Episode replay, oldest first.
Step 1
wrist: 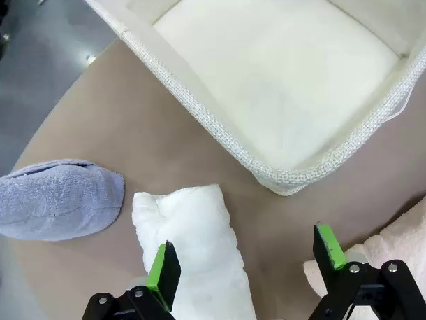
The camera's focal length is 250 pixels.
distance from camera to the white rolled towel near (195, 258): 17.7 centimetres
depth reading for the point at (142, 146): 27.9 centimetres
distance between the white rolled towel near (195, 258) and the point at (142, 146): 15.0 centimetres
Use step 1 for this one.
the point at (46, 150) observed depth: 32.2 centimetres
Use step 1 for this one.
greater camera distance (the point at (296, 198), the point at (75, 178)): The point at (296, 198)
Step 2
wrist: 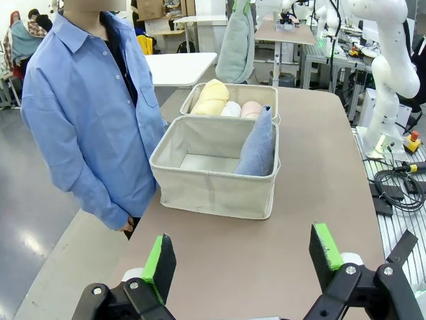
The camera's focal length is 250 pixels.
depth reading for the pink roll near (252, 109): 81.2 centimetres
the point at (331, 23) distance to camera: 203.1 centimetres
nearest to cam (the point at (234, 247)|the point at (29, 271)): The point at (234, 247)
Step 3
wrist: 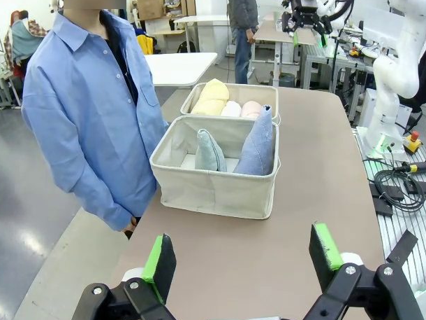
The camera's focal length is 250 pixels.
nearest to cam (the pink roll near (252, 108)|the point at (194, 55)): The pink roll near (252, 108)
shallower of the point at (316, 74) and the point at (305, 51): The point at (305, 51)
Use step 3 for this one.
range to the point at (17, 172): 217.4 centimetres
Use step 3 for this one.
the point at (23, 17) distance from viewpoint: 251.1 centimetres
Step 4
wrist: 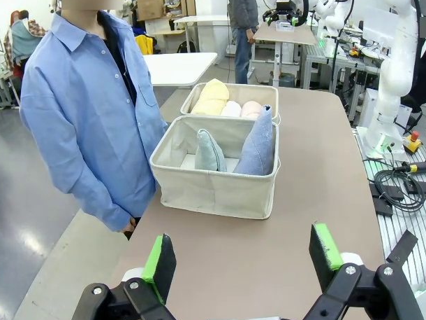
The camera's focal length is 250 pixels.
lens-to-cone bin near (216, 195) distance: 55.9 centimetres
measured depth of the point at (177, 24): 372.5 centimetres
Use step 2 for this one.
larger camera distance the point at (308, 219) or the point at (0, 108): The point at (0, 108)
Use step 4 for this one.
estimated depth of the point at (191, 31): 376.6 centimetres
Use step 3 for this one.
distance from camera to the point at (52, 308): 112.1 centimetres
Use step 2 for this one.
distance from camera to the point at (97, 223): 164.2 centimetres
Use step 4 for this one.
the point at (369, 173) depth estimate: 87.3 centimetres
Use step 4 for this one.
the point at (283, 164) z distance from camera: 72.3 centimetres
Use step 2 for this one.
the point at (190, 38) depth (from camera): 387.9 centimetres
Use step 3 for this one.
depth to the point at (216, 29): 355.6 centimetres
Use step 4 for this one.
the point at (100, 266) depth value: 137.5 centimetres
